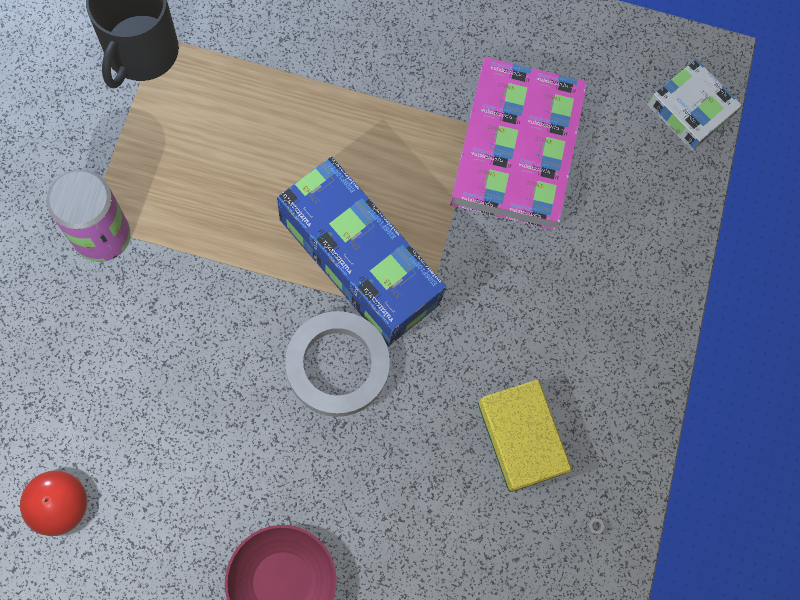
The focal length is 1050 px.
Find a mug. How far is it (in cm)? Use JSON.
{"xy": [135, 49], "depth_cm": 119.2}
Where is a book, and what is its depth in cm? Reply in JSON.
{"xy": [519, 144], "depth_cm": 124.7}
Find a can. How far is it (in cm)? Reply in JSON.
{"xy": [88, 215], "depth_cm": 108.8}
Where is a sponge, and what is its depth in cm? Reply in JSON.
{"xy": [524, 435], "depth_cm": 115.1}
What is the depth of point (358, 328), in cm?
117.9
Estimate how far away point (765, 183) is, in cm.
208.7
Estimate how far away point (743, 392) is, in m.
1.970
